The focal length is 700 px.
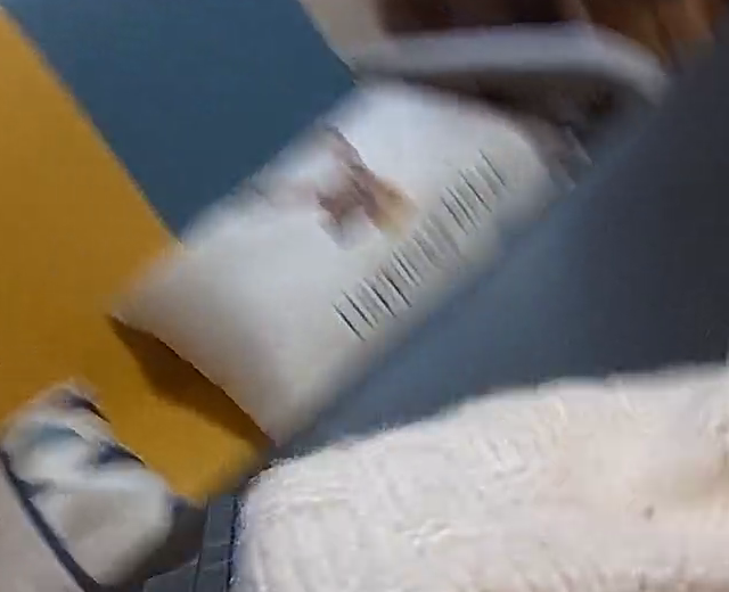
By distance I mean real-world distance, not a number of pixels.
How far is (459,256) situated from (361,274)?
112 mm

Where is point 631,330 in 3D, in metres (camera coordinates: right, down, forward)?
(0.149, 0.018, 0.368)

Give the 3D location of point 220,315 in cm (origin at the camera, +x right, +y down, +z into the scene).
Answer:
(-15.2, 2.1, 72.8)

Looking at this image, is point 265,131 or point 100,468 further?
point 265,131

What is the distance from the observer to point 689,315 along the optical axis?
0.357 metres

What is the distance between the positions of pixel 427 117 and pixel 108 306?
1.525 feet

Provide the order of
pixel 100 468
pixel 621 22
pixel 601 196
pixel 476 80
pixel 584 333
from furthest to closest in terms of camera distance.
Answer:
1. pixel 621 22
2. pixel 476 80
3. pixel 100 468
4. pixel 601 196
5. pixel 584 333

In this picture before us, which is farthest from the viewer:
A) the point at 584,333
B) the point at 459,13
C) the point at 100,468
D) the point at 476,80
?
the point at 459,13

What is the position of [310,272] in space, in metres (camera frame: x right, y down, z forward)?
(-0.056, -0.024, 0.727)

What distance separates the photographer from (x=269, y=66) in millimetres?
929

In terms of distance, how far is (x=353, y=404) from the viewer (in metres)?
0.411

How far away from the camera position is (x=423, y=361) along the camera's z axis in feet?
1.379

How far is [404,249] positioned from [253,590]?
2.190 feet

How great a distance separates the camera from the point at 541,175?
814 millimetres

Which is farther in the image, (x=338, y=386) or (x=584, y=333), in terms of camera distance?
(x=338, y=386)

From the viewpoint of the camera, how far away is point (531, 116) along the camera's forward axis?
0.847 m

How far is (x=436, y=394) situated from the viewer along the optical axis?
39.2 cm

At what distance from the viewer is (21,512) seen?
22.40 inches

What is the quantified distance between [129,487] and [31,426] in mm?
176

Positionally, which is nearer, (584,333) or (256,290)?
(584,333)

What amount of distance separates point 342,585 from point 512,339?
335 millimetres

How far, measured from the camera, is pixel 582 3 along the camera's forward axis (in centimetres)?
111.9

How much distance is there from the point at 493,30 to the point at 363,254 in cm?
88.8
